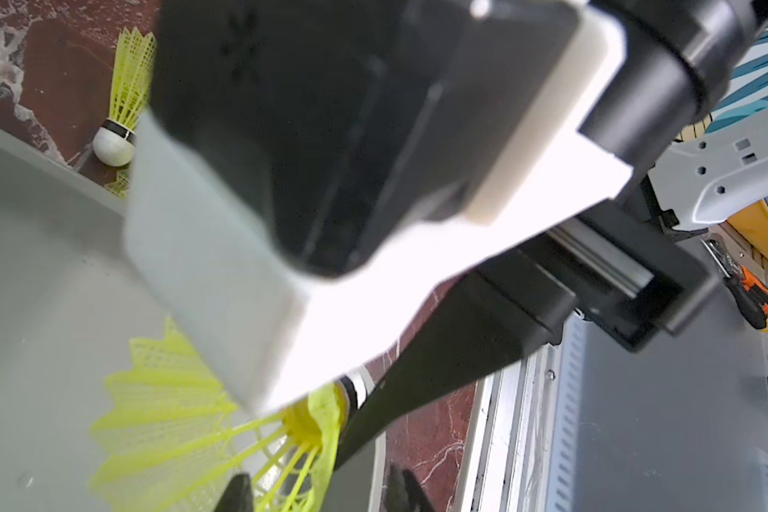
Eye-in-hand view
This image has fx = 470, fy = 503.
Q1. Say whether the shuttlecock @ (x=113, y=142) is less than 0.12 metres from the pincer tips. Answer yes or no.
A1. No

